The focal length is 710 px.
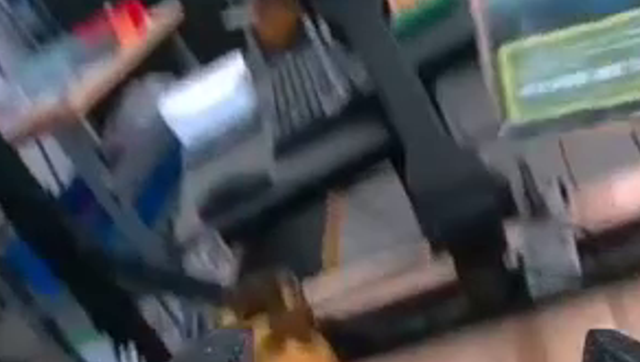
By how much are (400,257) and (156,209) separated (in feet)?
6.452

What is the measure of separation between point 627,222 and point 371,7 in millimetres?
333

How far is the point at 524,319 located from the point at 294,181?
1.564ft

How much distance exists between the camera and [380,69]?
2.016 feet

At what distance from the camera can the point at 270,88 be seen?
5.001 feet

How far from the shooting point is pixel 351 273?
33.88 inches

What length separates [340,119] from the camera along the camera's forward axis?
1157mm

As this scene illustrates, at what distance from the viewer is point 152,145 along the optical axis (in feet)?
9.131

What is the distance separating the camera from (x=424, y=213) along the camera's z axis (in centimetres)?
61.0

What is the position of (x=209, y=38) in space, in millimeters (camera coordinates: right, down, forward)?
(-577, -742, 3856)

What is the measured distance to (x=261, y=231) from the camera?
1.080 meters

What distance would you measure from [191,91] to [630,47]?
1.303m

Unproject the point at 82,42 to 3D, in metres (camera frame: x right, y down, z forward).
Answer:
(-0.928, -0.534, 2.885)

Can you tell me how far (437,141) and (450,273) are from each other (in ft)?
0.682

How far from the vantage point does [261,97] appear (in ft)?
4.970

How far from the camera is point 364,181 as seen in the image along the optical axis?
1.087 meters

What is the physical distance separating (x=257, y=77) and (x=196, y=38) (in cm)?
231.5

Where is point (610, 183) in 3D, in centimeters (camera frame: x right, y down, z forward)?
(32.7, 0.3, 78.3)
